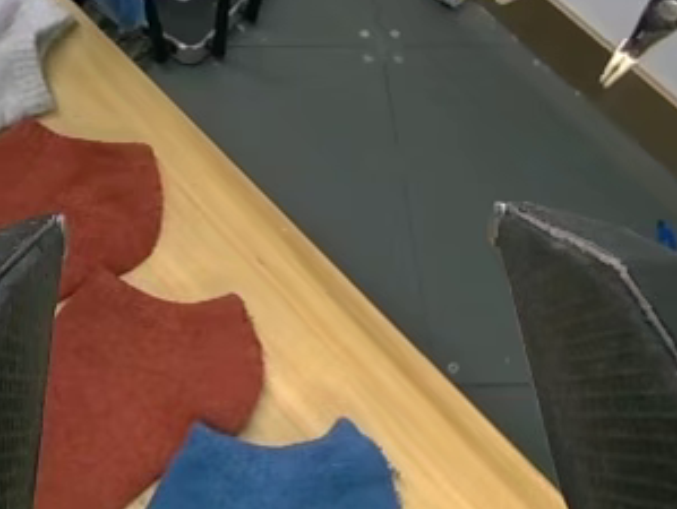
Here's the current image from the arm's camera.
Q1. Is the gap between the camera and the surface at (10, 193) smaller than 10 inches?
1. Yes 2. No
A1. 2. No

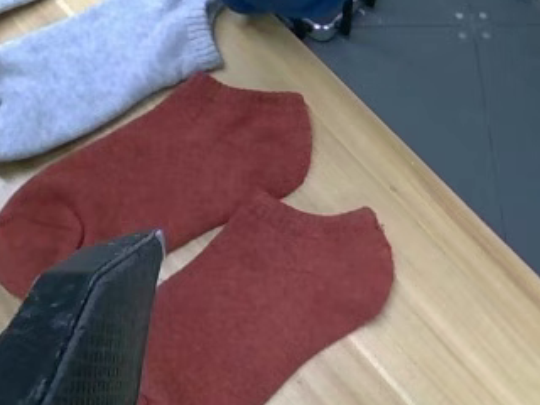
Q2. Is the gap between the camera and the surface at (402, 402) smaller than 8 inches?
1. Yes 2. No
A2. 2. No

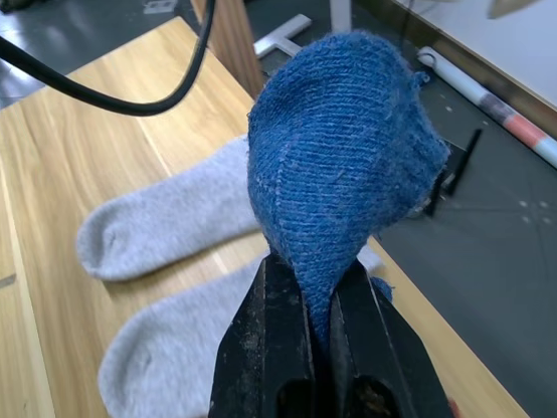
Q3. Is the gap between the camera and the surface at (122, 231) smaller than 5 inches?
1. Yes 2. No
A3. 2. No

